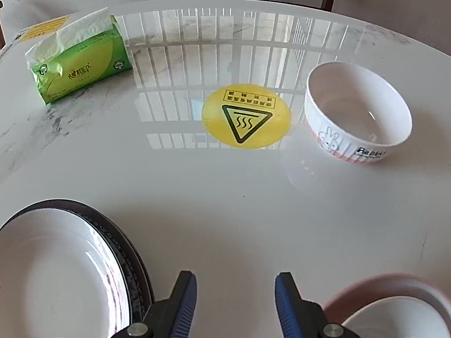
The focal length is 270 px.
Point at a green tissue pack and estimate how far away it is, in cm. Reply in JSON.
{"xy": [84, 52], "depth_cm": 25.9}
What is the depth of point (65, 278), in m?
0.194
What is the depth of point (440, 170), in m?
0.275
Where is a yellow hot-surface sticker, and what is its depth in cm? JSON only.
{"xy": [247, 116], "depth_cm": 28.8}
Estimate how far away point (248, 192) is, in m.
0.251
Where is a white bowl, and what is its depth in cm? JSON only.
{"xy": [357, 116], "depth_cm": 27.9}
